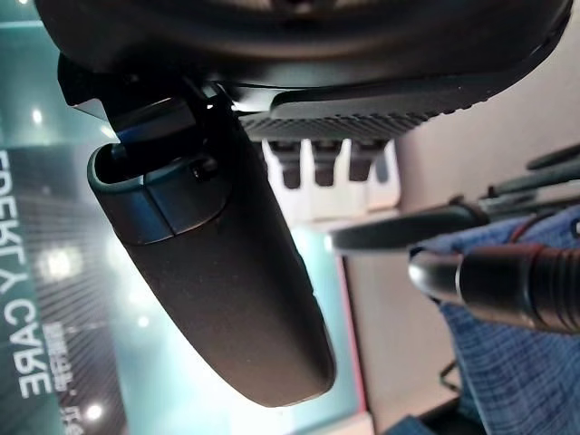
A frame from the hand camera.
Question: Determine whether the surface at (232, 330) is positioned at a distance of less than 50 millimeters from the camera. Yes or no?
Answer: No

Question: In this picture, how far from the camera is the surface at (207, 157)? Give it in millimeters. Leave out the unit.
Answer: 59

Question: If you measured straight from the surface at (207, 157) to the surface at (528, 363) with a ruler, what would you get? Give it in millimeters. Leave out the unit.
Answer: 242

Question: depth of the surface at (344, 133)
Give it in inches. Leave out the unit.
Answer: 3.7

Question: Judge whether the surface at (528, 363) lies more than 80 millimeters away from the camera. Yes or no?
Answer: Yes

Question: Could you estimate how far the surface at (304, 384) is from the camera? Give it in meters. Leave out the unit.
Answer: 0.085

